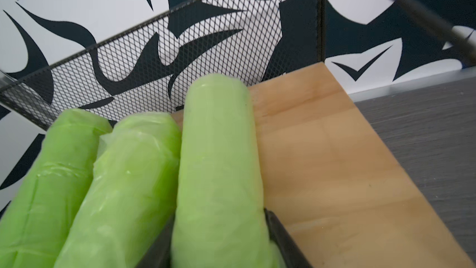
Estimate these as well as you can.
How far are the fingers' ends from the crinkled green roll at (127, 207) in cm?
4.6 centimeters
How far would my fingertips travel in a straight line to get to the outermost green roll at (16, 261) in cm?
10.8 centimeters
